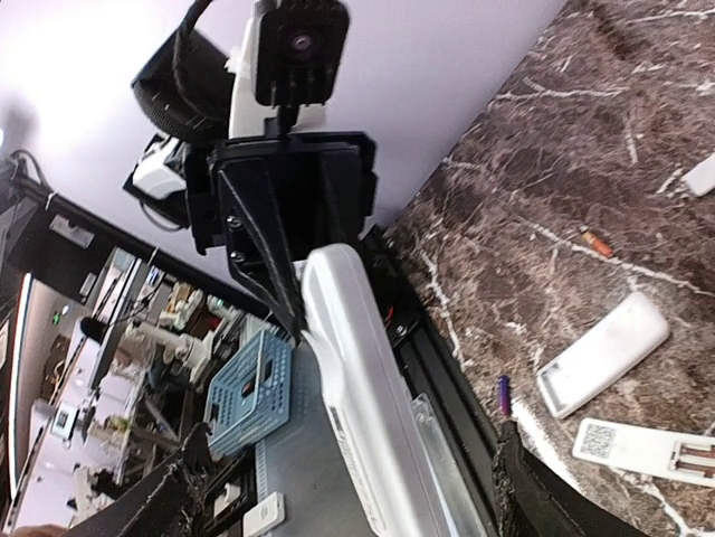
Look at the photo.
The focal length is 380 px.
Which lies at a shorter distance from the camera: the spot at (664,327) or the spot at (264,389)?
The spot at (664,327)

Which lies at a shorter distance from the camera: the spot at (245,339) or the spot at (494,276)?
The spot at (494,276)

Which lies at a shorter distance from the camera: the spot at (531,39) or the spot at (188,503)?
The spot at (188,503)

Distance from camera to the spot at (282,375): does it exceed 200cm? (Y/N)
N

